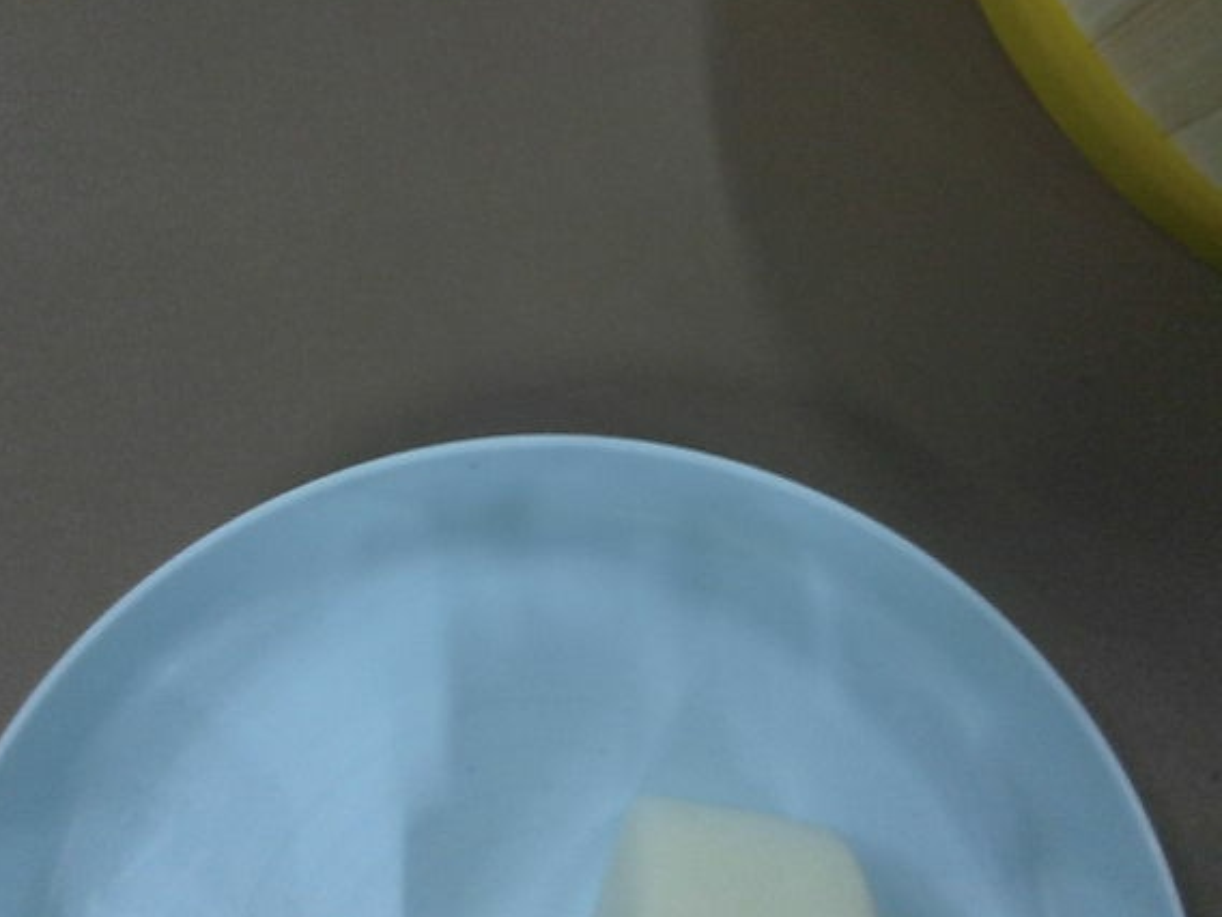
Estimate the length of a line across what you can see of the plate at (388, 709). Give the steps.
Physical span ~ 14.8 cm
Edge pixels: (41, 685), (1063, 685)
Apparent span = 1063 - 41 = 1022 px
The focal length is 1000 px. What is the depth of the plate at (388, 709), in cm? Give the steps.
Depth = focal length * physical span / apparent span = 1000 * 14.8 / 1022 = 14.5 cm
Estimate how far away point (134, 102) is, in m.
0.170
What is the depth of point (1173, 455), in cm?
16.8
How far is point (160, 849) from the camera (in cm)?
15.6
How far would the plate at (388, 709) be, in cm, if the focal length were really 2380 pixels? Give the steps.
Depth = focal length * physical span / apparent span = 2380 * 14.8 / 1022 = 34.5 cm
